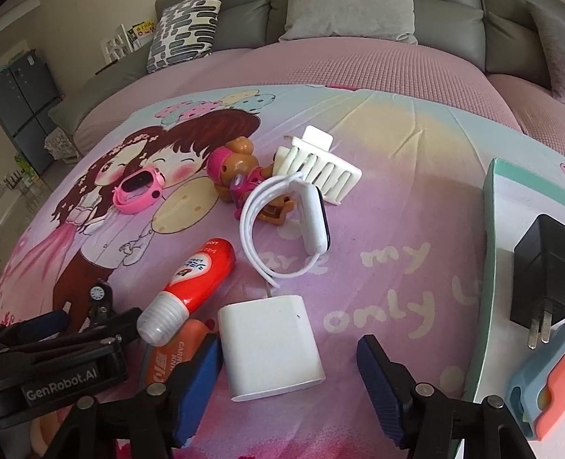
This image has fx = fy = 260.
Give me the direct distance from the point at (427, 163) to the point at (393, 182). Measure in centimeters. My estimate is 4.3 cm.
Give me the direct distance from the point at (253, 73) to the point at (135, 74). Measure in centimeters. My estimate is 106.2 cm.
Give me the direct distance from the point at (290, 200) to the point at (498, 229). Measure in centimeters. My estimate is 14.7 cm.
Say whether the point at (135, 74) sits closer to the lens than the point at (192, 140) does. Nope.
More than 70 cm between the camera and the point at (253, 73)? Nope.
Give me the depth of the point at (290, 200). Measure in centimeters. It's 17.5 cm away.
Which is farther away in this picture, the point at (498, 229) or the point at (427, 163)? The point at (427, 163) is farther.
